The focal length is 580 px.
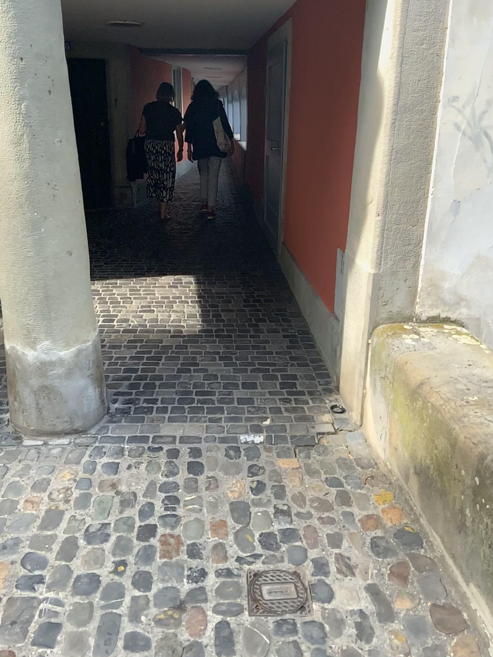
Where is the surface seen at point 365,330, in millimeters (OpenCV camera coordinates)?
(547, 11, 2655)

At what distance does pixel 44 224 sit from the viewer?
238 centimetres

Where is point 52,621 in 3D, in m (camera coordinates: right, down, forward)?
(-0.59, 0.89, 1.76)

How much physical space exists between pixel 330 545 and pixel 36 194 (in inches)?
69.8

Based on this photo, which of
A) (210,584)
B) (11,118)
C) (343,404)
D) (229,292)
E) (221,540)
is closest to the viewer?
(210,584)

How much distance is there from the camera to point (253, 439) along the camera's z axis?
8.96ft

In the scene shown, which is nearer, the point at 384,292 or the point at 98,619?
the point at 98,619

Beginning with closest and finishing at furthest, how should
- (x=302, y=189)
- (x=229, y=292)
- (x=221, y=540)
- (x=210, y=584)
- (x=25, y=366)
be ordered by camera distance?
(x=210, y=584)
(x=221, y=540)
(x=25, y=366)
(x=302, y=189)
(x=229, y=292)

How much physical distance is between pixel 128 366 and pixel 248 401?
0.79 m

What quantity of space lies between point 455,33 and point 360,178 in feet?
2.48

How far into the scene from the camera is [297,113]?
4492 millimetres

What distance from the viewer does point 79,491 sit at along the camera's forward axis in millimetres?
2333

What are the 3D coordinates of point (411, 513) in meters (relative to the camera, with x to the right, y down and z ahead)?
(0.63, 0.70, 2.19)

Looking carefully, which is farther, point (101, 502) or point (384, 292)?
point (384, 292)

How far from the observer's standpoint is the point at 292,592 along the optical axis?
1.90m

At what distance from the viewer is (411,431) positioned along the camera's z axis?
7.15 feet

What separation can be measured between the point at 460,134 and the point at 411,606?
1.79 metres

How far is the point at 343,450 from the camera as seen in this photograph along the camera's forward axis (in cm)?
266

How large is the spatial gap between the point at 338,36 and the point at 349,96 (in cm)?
44

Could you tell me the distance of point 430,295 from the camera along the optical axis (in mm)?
2618

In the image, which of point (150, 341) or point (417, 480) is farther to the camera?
point (150, 341)

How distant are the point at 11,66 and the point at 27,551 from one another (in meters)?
1.78

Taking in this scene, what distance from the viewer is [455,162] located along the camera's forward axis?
240 cm
